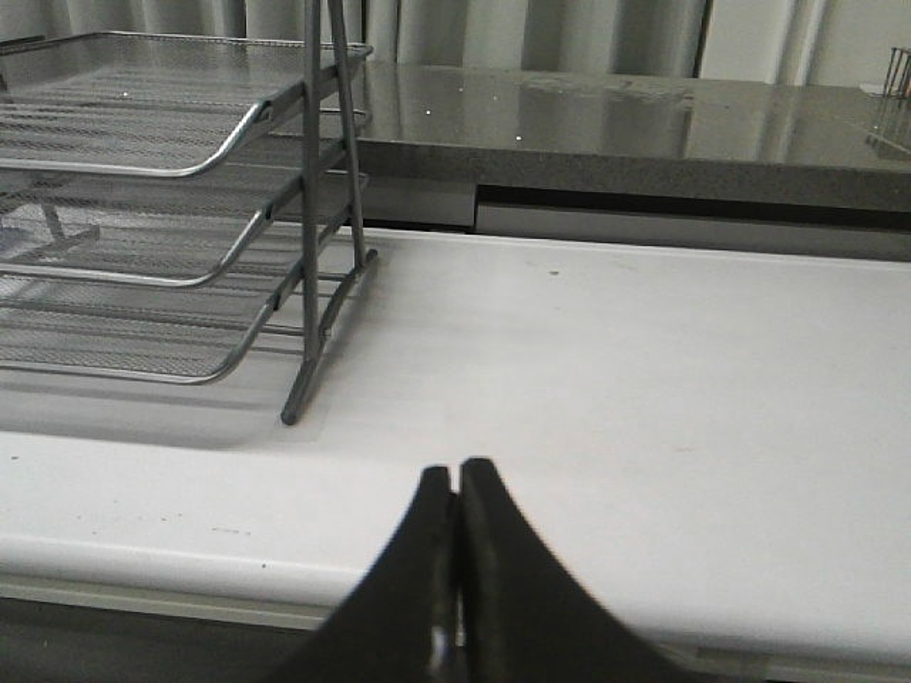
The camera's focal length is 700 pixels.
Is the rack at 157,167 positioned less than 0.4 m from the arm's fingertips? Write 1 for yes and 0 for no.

1

